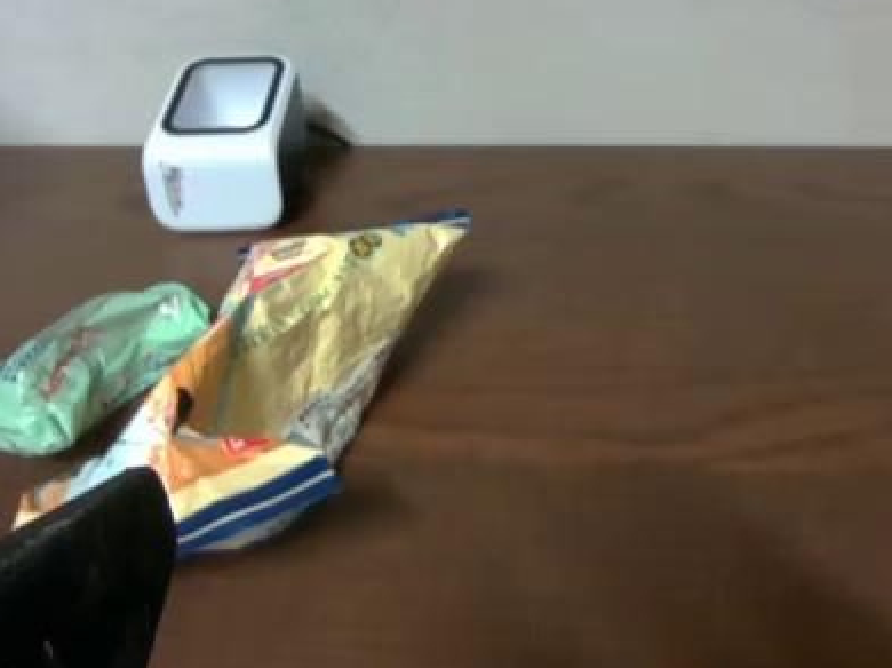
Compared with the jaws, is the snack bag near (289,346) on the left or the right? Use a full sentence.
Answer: With respect to the fingers, the snack bag near (289,346) is located on the left.
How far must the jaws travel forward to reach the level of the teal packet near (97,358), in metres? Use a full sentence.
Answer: Moving straight along its axis, the tool tip reaches the level of the teal packet near (97,358) after 0.215 m.
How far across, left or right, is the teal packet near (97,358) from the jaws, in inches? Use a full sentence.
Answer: The lateral move that lines the hand up with the teal packet near (97,358) is 8.0 in to the left.
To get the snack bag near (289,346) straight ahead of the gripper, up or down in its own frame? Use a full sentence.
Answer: In the gripper frame, the vertical direction toward the snack bag near (289,346) is down.
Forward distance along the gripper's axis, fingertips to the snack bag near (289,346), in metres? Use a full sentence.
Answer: The gripper's remaining advance to be level with the snack bag near (289,346) is 0.214 m.
